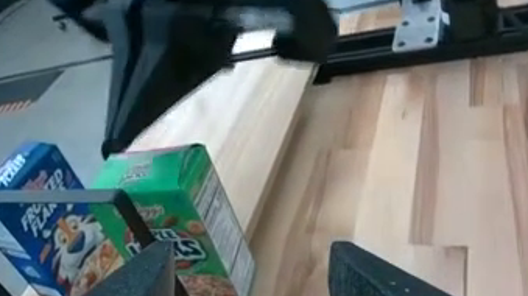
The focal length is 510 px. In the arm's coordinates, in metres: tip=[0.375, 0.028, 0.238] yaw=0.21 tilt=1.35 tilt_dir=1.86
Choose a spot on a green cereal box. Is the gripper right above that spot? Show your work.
Green cereal box: at (168, 179)
Spot straight below the gripper: below the picture
Gap right in the picture ~ -0.057 m
Gap up in the picture ~ 0.157 m
Picture right, in the arm's axes = (cos(yaw), sin(yaw)) = (cos(0.21), sin(0.21)) = (0.978, 0.208)
Picture up, in the arm's axes = (-sin(yaw), cos(yaw)) = (-0.208, 0.978)
Move = gap right * picture right + gap up * picture up = -0.057 * (0.978, 0.208) + 0.157 * (-0.208, 0.978) = (-0.088, 0.142) m
New position = tip + move = (0.375, 0.028) + (-0.088, 0.142) = (0.287, 0.170) m
Distance to move = sqrt((-0.088)**2 + 0.142**2) = 0.167 m
Lined up (within 0.02 m)? 0.167 >= 0.02, so no
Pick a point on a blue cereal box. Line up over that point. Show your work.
Blue cereal box: at (49, 237)
Spot straight below the gripper: below the picture
Gap right in the picture ~ -0.180 m
Gap up in the picture ~ 0.213 m
Picture right, in the arm's axes = (cos(yaw), sin(yaw)) = (cos(0.21), sin(0.21)) = (0.978, 0.208)
Picture up, in the arm's axes = (-sin(yaw), cos(yaw)) = (-0.208, 0.978)
Move = gap right * picture right + gap up * picture up = -0.180 * (0.978, 0.208) + 0.213 * (-0.208, 0.978) = (-0.220, 0.171) m
New position = tip + move = (0.375, 0.028) + (-0.220, 0.171) = (0.155, 0.199) m
Distance to move = sqrt((-0.220)**2 + 0.171**2) = 0.279 m
Lined up before moving (within 0.02 m)? 0.279 >= 0.02, so no
